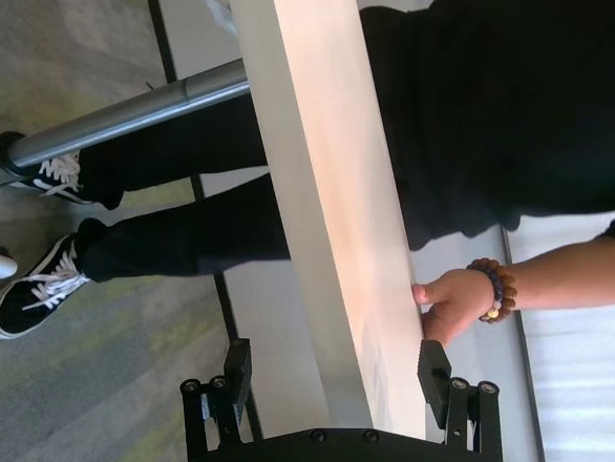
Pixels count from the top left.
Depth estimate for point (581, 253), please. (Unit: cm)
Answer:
50.2
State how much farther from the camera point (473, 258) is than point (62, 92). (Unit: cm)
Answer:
21.8
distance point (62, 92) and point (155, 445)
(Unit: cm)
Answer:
96.4
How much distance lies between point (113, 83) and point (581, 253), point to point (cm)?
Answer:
124.7
